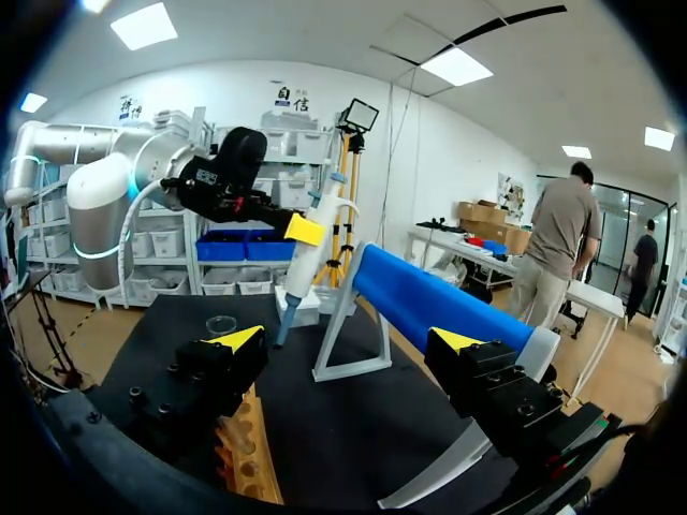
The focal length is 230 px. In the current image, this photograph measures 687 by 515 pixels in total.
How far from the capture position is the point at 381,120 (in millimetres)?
2365

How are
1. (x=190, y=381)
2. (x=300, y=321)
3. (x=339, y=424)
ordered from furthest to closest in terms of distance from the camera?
(x=300, y=321) → (x=339, y=424) → (x=190, y=381)

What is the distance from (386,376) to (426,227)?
2.072 m

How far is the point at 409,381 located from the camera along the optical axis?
386mm

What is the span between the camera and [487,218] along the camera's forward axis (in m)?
2.906

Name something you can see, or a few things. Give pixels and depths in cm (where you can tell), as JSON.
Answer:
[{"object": "white tip box", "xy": [302, 309]}, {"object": "small clear dish", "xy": [221, 323]}, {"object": "blue stand bar", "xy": [430, 307], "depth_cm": 19.6}]

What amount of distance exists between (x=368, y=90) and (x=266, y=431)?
9.728ft

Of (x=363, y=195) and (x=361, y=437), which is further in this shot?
(x=363, y=195)

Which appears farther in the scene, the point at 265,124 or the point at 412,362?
the point at 265,124

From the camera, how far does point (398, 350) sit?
48.5cm

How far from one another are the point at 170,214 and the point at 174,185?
5.739 feet

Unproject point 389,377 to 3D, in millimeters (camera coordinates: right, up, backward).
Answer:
(82, -253, -400)

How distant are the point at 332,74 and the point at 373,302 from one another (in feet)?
8.880

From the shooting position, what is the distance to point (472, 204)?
2.764 meters

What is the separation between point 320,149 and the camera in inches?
67.37

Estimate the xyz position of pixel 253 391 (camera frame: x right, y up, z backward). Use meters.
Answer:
(-0.132, -0.195, -0.252)

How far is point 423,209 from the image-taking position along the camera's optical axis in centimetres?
287.9

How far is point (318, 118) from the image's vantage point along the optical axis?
2.111m
